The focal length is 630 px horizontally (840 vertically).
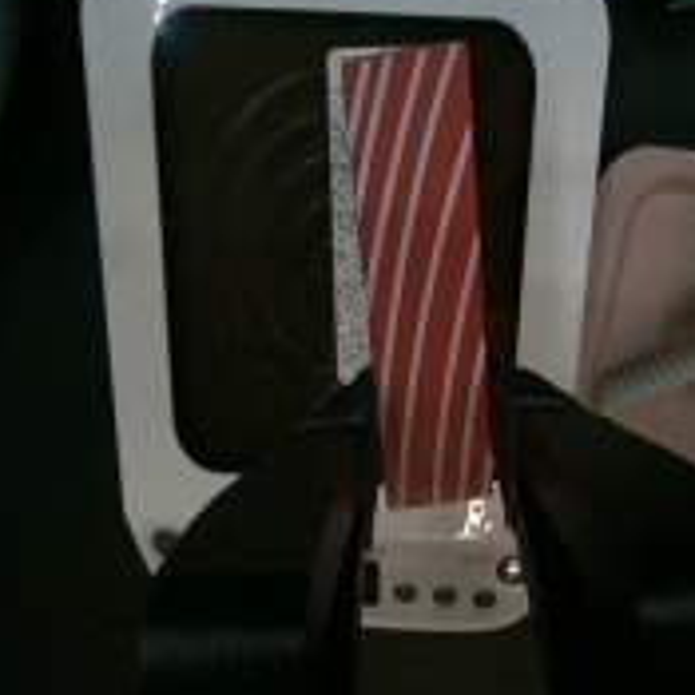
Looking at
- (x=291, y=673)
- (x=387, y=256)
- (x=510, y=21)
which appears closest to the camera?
(x=291, y=673)

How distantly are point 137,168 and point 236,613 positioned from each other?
16.0 centimetres

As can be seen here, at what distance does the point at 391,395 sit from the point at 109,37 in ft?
0.437

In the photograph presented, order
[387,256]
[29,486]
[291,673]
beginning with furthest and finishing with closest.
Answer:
1. [29,486]
2. [387,256]
3. [291,673]

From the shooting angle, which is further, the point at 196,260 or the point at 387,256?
the point at 196,260

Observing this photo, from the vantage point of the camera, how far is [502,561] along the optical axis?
22.7 cm

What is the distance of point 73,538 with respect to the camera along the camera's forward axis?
0.296 m

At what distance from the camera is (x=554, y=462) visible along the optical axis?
0.096m

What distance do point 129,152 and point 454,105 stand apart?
0.128 m

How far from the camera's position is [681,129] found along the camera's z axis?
0.206 m

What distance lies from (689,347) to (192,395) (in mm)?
180

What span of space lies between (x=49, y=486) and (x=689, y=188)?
0.280m

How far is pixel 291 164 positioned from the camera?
0.199 m

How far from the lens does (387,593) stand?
0.240 metres

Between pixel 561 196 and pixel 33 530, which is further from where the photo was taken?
pixel 33 530

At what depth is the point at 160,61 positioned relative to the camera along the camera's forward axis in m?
0.198

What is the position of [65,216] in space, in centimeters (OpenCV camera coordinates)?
(-11.1, -3.9, 25.5)

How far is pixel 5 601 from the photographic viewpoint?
1.030ft

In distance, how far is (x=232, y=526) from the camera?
0.281ft

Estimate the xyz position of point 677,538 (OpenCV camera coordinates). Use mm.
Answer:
(40, 18, 73)

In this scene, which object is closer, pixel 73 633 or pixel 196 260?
pixel 196 260

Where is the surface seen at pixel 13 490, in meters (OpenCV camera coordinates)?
(-0.150, 0.048, 0.295)

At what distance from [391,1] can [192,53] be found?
6.3 cm
